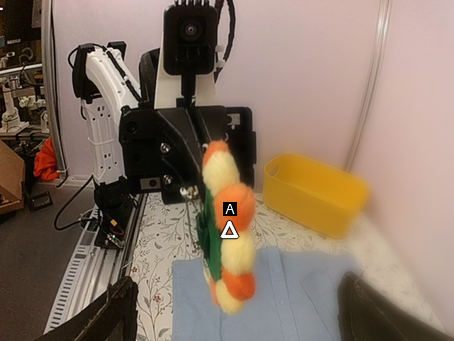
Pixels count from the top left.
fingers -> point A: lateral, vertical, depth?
Shift 0.3 cm left, 3.6 cm up and 0.3 cm back.
